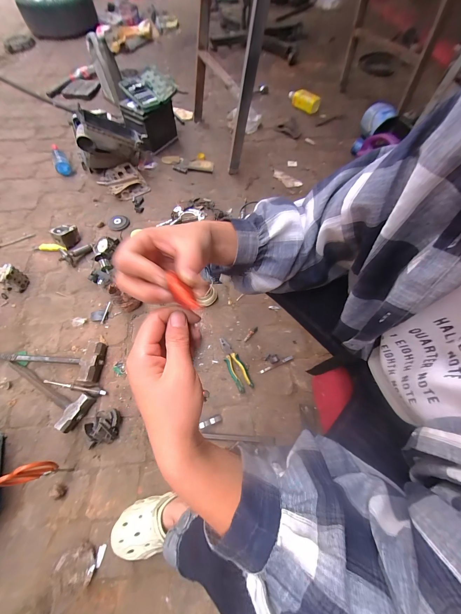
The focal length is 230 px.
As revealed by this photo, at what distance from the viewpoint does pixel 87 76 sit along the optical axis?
124.9cm

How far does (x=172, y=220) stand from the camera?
0.992 meters

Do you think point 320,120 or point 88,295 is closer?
point 88,295

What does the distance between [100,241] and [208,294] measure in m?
0.473

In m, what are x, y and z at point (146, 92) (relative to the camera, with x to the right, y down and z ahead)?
(-0.352, -0.901, 0.971)

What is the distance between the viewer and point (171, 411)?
0.613ft

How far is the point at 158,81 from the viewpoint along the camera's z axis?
3.212 ft

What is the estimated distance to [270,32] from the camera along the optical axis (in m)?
1.476

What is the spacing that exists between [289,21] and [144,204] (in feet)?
6.471

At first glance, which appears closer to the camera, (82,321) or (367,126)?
(82,321)

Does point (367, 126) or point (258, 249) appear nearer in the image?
point (258, 249)

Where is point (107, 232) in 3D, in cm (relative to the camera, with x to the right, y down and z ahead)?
(-51.1, -30.9, 96.0)

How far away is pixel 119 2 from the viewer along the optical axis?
132.1 cm

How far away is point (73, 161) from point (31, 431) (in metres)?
1.176

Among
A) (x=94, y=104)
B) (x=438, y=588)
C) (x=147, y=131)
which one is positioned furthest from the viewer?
(x=94, y=104)

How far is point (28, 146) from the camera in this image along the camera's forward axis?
112.9cm

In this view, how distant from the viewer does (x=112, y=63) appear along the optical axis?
1087 millimetres

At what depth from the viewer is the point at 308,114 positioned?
1.294 meters

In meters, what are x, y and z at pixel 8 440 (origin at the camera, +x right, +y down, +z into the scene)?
(-0.641, 0.388, 0.670)

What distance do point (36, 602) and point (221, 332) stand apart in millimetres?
763

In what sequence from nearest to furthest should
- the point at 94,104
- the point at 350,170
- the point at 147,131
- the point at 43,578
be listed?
1. the point at 350,170
2. the point at 43,578
3. the point at 147,131
4. the point at 94,104

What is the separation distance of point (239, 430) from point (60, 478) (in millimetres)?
505

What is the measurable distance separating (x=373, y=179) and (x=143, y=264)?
0.256m
